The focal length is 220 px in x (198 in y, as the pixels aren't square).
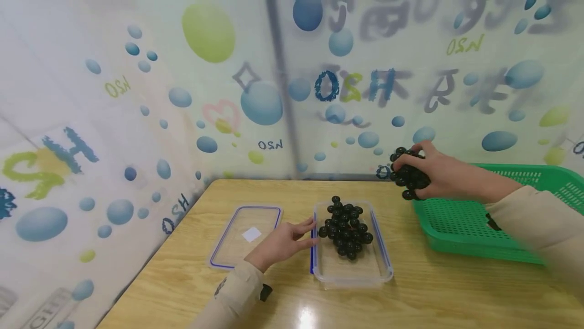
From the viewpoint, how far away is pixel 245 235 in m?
0.565

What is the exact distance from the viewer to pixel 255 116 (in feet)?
2.043

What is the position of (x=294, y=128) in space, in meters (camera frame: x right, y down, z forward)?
(-0.007, -0.116, 0.634)

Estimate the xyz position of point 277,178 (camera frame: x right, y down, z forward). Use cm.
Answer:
(-6.7, 5.5, 76.7)

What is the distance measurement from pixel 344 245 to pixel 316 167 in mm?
322

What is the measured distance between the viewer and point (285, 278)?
0.464 meters

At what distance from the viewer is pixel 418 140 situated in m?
0.605

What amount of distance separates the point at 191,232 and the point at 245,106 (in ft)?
1.356

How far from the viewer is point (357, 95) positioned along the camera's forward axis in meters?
0.559

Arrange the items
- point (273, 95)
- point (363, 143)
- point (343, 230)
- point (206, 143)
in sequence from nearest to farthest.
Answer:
point (343, 230) < point (273, 95) < point (363, 143) < point (206, 143)

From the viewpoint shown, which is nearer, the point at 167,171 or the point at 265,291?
the point at 265,291

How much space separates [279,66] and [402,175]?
0.394 meters

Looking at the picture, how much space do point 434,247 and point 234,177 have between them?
0.637m

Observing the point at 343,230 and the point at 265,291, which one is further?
the point at 343,230

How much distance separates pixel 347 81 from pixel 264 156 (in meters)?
0.350

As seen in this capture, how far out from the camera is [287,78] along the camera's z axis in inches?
21.34

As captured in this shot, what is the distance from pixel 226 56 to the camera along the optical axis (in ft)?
1.741

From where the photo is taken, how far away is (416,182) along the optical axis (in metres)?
0.389

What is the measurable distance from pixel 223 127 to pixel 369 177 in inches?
19.69

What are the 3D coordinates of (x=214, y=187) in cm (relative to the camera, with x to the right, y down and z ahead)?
(-28.8, 9.0, 76.2)

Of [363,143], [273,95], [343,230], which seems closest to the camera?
[343,230]

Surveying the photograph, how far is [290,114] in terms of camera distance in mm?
606

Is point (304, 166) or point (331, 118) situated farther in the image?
point (304, 166)
